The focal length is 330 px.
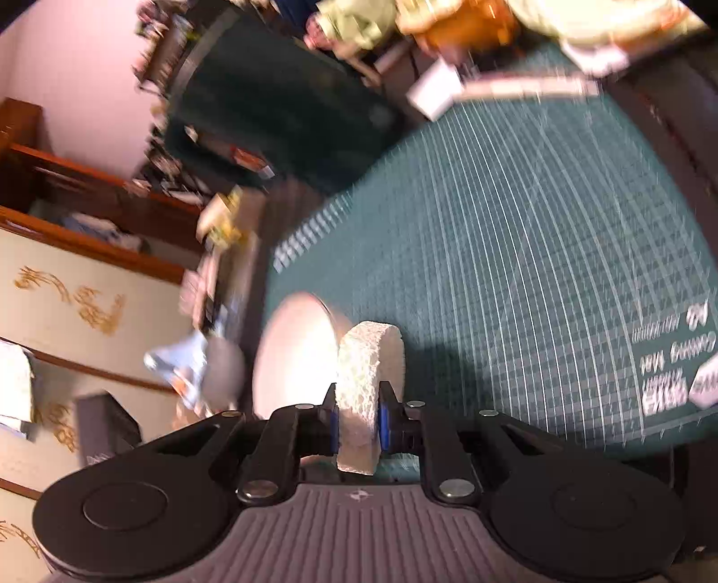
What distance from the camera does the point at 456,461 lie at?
0.07 meters

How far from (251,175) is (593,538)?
0.47 metres

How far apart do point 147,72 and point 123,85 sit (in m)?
0.24

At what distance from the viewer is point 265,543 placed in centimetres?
4.3

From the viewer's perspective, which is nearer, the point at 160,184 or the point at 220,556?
the point at 220,556

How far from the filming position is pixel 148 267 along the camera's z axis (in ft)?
5.68

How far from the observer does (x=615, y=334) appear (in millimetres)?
128

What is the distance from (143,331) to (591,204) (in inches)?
78.57

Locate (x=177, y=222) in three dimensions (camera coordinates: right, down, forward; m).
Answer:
(-1.505, -0.748, 2.381)

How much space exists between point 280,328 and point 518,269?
17.6cm

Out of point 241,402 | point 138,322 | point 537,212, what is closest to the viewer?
point 537,212

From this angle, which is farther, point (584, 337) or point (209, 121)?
point (209, 121)

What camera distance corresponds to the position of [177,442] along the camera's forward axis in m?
0.07

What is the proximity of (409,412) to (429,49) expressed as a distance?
339 millimetres

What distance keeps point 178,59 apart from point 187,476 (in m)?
2.35

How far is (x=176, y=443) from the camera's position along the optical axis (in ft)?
0.23

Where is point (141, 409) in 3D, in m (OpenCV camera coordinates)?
(-1.164, 0.507, 1.442)

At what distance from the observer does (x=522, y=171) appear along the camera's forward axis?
0.631ft

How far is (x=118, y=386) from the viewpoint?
4.570ft

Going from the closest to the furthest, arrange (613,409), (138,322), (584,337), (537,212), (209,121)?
(613,409), (584,337), (537,212), (209,121), (138,322)

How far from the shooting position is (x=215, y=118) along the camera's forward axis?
268 millimetres

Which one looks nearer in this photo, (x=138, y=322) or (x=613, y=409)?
(x=613, y=409)

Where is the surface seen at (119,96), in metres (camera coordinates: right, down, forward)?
(-1.668, -1.499, 1.470)
